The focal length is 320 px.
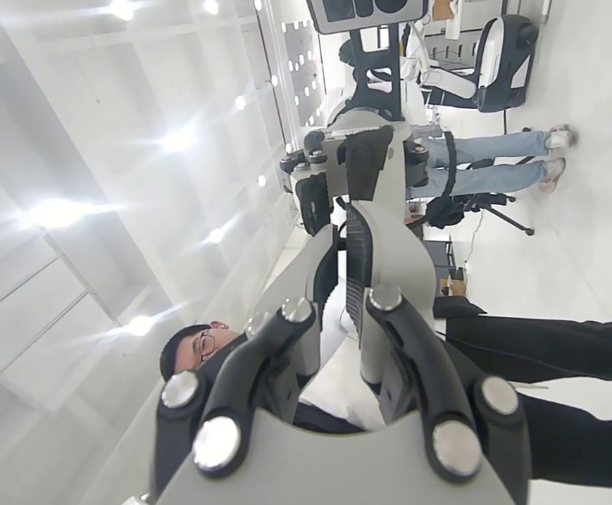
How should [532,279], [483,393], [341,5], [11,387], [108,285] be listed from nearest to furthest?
1. [483,393]
2. [341,5]
3. [532,279]
4. [11,387]
5. [108,285]

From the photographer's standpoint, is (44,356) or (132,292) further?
(132,292)

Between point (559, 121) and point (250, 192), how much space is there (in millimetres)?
3992

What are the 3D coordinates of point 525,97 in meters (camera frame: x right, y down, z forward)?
(1.731, -1.219, 2.170)

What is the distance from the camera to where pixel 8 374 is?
2.547 metres

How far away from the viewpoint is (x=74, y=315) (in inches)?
113.57

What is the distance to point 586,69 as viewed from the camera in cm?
143.7

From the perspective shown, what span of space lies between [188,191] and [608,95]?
3781 mm

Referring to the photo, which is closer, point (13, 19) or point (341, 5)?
point (341, 5)

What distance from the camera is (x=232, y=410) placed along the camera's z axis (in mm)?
69

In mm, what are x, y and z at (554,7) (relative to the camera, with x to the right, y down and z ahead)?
(1614, -1590, 1720)

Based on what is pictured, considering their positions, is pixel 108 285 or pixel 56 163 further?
pixel 108 285

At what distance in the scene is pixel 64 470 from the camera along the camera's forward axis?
2893 mm

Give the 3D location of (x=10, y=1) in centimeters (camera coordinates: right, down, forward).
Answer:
(-210.0, -182.3, 233.0)

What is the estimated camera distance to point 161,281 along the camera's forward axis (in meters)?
3.579

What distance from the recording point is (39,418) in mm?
2735

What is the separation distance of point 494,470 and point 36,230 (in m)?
3.288

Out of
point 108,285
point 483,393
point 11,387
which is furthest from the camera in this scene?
point 108,285

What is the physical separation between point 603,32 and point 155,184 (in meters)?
3.725

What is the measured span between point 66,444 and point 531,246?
12.987 ft

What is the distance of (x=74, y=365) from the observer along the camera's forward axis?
9.559ft

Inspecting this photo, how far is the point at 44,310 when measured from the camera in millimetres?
2699

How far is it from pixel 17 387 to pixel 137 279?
1.108m
